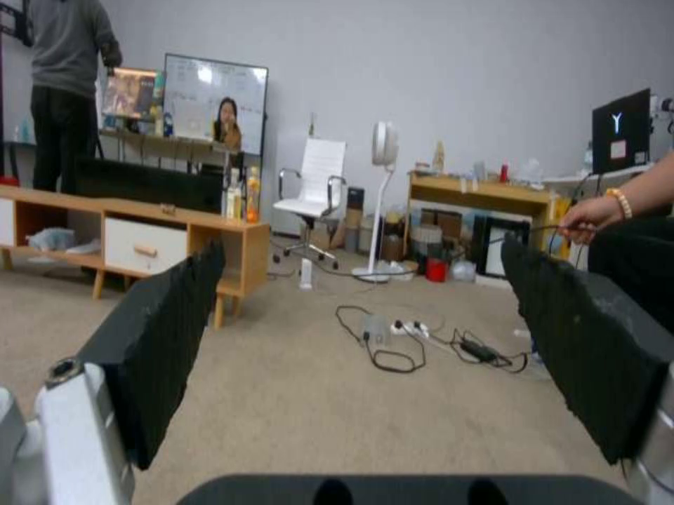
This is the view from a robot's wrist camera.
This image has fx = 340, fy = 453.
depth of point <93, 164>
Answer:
1.91 metres.
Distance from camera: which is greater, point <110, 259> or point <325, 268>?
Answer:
Point <325, 268>.
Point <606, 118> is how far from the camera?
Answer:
1.62 metres.
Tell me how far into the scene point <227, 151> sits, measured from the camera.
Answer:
3.10 metres.
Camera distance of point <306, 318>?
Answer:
1.91 metres.
